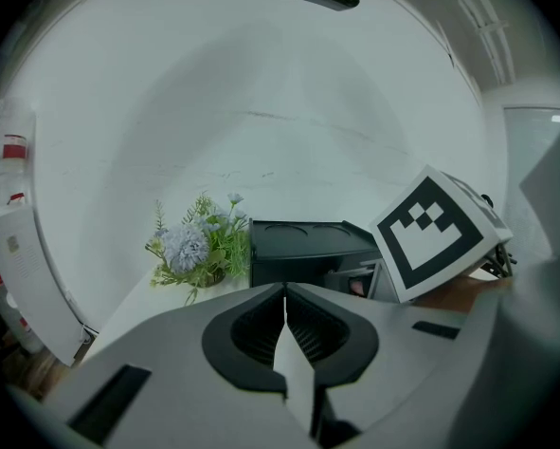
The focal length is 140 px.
Of the spot at (209, 240) and the spot at (235, 184), nearest the camera position is the spot at (209, 240).
The distance separating the spot at (235, 184) and the spot at (274, 107) is roughly 18.4 cm.
By my estimate, the spot at (177, 112) is 21.5 cm from the camera.
By my estimate, the spot at (397, 103) is 27.2 cm from the camera.
